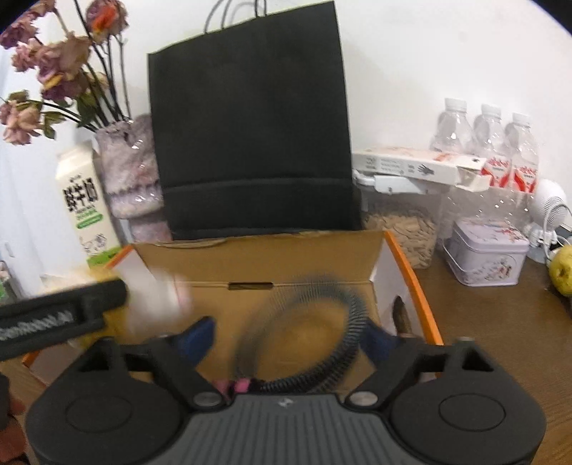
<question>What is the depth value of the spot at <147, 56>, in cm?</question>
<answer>23.7</answer>
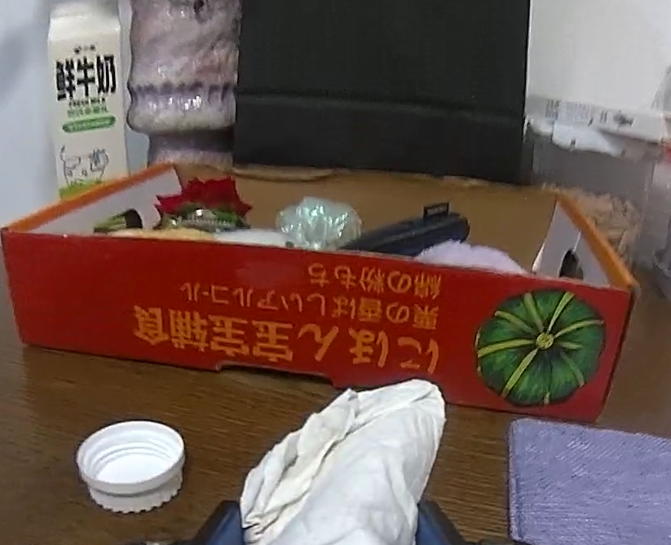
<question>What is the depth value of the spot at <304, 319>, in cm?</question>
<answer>27.6</answer>
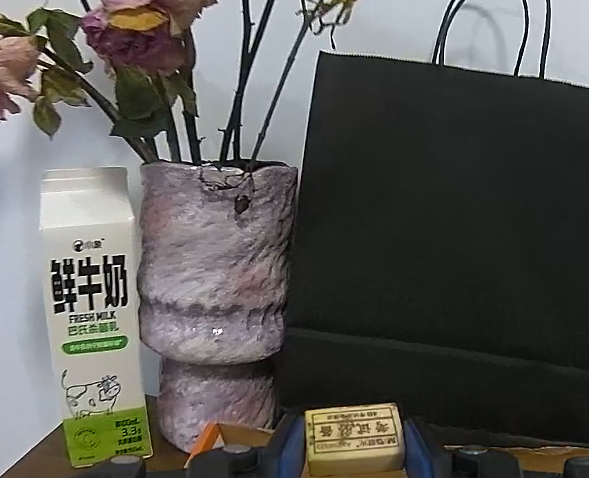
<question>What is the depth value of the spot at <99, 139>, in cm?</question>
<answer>50.3</answer>
